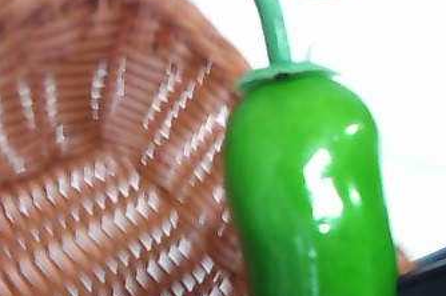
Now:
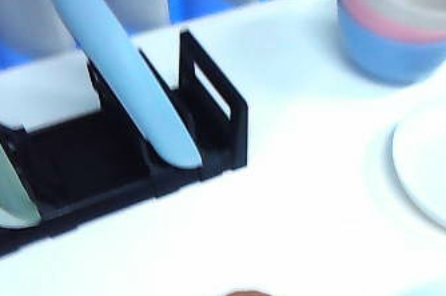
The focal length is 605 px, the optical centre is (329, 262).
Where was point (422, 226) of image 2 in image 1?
hidden
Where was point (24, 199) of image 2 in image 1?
out of view
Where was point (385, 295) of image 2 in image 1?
hidden
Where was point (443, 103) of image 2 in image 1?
[378, 16]
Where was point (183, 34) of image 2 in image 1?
out of view
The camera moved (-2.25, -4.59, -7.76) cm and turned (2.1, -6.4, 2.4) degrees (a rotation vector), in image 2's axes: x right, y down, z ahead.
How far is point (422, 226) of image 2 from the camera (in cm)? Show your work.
In image 1: hidden, so can't triangulate
Depth ≈ 59.0 cm
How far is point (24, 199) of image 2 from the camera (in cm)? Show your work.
In image 1: out of view, so can't triangulate
Depth ≈ 48.3 cm
